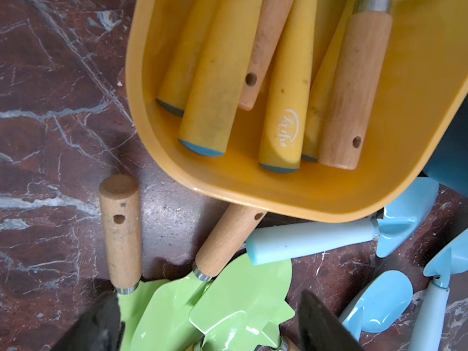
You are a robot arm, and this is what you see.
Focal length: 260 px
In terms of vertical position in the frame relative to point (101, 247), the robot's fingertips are further down.
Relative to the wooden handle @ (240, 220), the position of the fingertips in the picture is lower.
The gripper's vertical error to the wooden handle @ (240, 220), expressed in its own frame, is 30 mm down.
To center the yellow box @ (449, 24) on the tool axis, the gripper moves 136 mm right and 86 mm up.
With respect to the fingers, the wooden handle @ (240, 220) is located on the right.
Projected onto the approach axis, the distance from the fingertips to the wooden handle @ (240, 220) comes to 82 mm.
